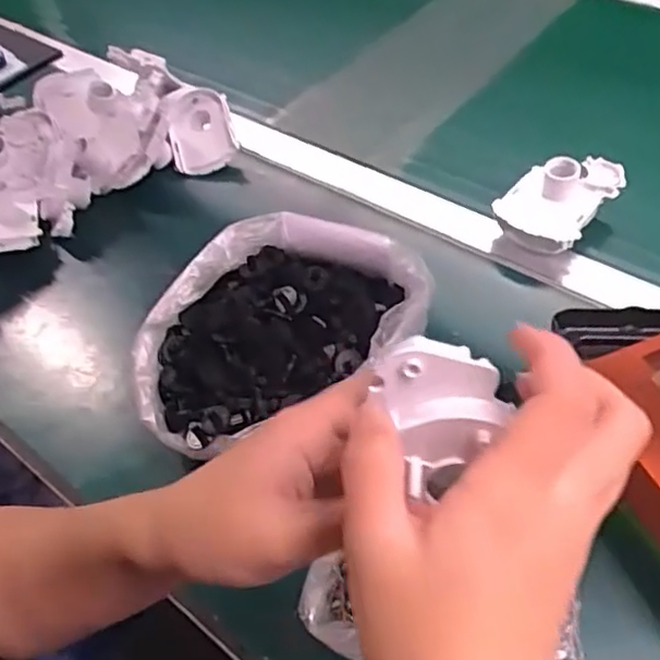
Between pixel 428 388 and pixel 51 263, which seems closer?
pixel 428 388

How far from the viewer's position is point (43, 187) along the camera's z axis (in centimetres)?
63.7

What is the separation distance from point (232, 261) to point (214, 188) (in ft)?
0.714

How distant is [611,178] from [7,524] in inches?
19.74

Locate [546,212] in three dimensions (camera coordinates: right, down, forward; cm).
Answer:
(17.2, -9.3, 55.5)

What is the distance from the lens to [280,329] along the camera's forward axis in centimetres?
47.2

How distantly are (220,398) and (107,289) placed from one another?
0.665 ft

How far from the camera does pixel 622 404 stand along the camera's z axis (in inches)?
8.98

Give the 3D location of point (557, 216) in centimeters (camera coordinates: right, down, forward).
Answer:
(18.1, -9.1, 55.7)

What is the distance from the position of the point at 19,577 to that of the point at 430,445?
215 mm

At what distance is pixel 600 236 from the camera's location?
0.586 m

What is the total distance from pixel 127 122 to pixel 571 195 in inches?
15.87

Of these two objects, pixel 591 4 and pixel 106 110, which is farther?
pixel 591 4

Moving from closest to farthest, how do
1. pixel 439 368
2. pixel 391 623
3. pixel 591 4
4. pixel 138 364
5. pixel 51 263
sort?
pixel 391 623, pixel 439 368, pixel 138 364, pixel 51 263, pixel 591 4

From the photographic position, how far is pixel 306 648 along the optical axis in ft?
1.281

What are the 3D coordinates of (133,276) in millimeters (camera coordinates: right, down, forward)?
(-166, -45, 587)

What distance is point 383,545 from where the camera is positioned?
205mm

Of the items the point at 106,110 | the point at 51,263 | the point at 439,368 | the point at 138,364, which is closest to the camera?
the point at 439,368

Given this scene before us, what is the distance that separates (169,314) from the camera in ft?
1.542

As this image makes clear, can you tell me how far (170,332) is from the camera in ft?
1.588

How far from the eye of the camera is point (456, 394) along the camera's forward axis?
0.802ft

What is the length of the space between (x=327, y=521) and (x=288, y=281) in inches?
10.27

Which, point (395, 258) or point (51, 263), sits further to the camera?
point (51, 263)
